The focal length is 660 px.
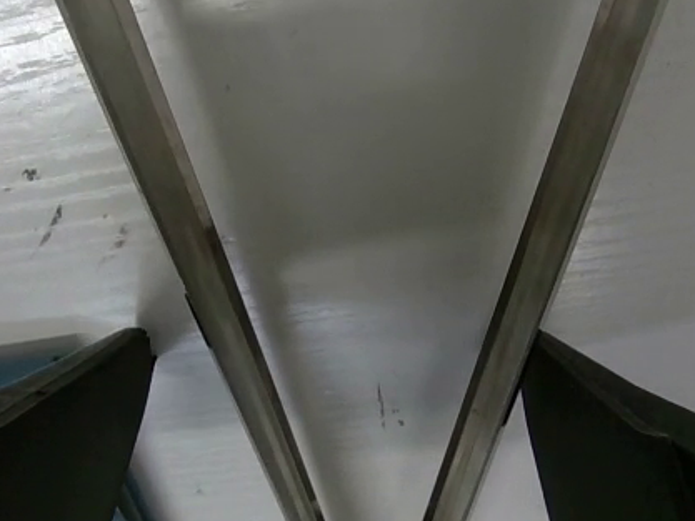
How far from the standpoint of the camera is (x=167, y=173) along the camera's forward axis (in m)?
0.129

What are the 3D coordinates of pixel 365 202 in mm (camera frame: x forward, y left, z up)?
(133, -4, 12)

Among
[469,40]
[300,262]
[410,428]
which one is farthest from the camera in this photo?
[410,428]

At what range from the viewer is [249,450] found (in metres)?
0.166

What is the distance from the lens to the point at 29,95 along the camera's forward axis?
0.409ft

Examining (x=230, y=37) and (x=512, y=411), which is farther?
(x=512, y=411)

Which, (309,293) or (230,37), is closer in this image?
(230,37)

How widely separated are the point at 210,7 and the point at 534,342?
93 millimetres

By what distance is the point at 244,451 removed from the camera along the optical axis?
0.546ft

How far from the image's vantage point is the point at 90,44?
0.118 meters

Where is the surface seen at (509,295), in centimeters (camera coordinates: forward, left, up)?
(14.2, -3.5, -0.8)

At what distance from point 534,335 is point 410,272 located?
0.100 ft

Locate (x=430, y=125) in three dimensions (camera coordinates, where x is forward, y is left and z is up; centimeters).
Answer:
(12.5, -1.6, 2.6)

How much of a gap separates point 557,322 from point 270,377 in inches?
2.64

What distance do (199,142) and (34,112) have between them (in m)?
0.032

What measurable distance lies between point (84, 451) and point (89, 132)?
0.198ft

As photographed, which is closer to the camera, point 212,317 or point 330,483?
point 212,317

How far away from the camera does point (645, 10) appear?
0.114 metres

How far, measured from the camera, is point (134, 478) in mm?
172

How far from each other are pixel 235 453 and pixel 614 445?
102 mm

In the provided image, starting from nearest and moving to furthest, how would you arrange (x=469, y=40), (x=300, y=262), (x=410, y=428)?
(x=469, y=40) < (x=300, y=262) < (x=410, y=428)

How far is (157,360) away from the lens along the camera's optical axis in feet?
0.504

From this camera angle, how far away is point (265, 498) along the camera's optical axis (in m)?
0.174
